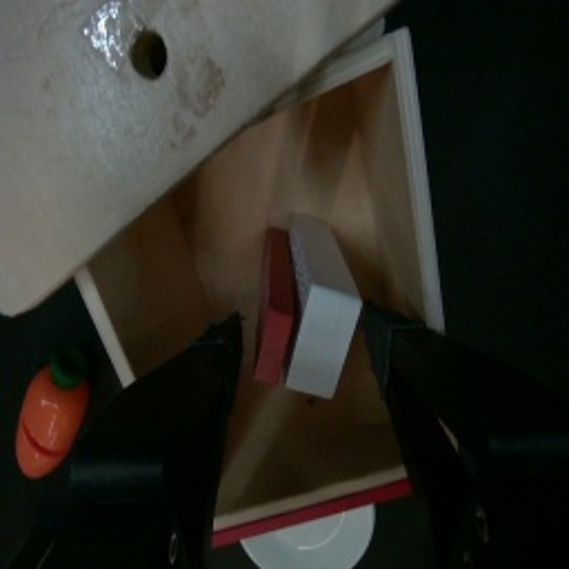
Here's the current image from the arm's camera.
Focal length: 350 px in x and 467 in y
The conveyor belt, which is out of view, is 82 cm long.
1. Taking depth into account, what's the distance between the spot at pixel <103, 112> and the spot at <307, 312>? No need to be exact.
8 cm
2. Looking at this photo, what's the depth of the spot at pixel <365, 198>? No need to be exact.
19 cm
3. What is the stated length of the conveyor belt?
82 cm.
4. Given the spot at pixel <56, 41> and the spot at pixel <347, 310>, return the one farther from the camera.
the spot at pixel <347, 310>
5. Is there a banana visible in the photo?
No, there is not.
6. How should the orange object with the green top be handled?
It should be grasped gently around its rounded orange body, as its smooth surface may be slippery.
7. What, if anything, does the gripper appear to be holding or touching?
The gripper's fingers are positioned on either side of a white block and a red block, although firm contact is not clearly visible.
